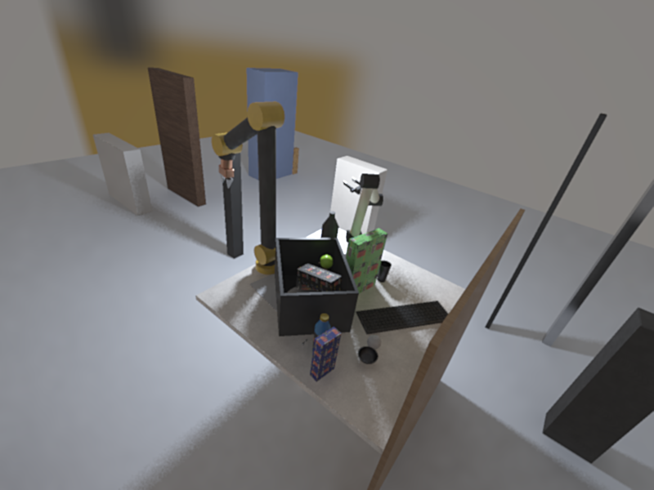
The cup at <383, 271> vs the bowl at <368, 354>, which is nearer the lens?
the bowl
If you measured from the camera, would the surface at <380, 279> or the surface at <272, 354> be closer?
the surface at <272, 354>
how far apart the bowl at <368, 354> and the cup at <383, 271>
0.48 m
